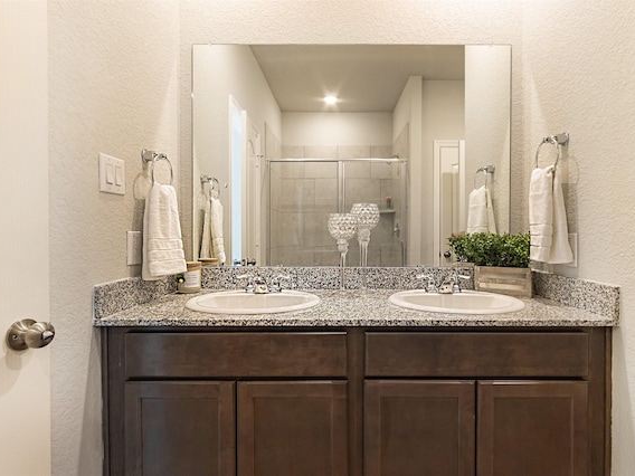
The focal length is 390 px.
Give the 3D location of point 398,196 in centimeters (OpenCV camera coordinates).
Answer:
(39, -20, 187)

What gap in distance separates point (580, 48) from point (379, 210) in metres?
0.98

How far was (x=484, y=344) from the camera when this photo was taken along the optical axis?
4.17ft

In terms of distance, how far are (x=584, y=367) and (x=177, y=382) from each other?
1.33 m

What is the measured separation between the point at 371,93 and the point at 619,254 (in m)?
1.22

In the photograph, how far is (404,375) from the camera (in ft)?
4.18

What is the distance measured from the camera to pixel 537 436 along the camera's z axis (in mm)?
1251

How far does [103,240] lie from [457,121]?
1.60 metres

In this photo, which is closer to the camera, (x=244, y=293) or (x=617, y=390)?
(x=617, y=390)

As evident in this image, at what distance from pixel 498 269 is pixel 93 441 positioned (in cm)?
166

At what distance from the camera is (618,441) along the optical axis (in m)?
1.23

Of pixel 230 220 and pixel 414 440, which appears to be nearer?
pixel 414 440

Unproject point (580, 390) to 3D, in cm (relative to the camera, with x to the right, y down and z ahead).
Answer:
(86, 50, 126)

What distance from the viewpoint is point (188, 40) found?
1.88 m

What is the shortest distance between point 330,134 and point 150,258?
99cm

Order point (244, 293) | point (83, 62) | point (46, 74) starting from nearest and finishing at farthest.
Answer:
point (46, 74) < point (83, 62) < point (244, 293)

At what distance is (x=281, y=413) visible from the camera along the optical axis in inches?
50.0

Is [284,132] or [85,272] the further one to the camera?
[284,132]

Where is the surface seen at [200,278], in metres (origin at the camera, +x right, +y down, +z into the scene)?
(-0.55, 0.19, 1.84)

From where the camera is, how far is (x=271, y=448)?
49.8 inches

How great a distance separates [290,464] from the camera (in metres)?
1.27

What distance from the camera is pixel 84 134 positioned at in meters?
1.21

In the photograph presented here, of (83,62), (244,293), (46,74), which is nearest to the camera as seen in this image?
(46,74)
